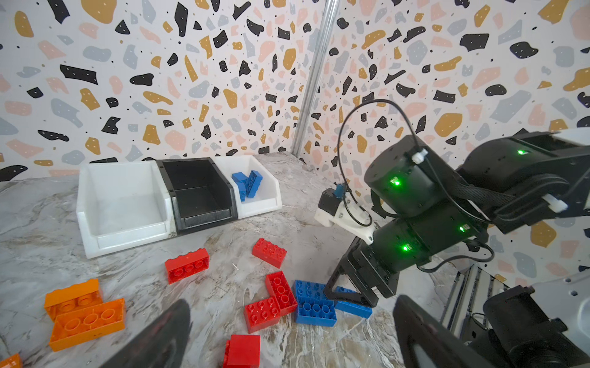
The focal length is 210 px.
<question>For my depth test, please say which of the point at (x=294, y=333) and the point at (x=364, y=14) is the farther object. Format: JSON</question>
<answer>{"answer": "point at (x=364, y=14)"}</answer>
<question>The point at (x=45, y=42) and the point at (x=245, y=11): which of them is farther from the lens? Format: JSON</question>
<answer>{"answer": "point at (x=245, y=11)"}</answer>
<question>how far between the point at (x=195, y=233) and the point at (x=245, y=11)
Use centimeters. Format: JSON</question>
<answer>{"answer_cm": 56.4}</answer>
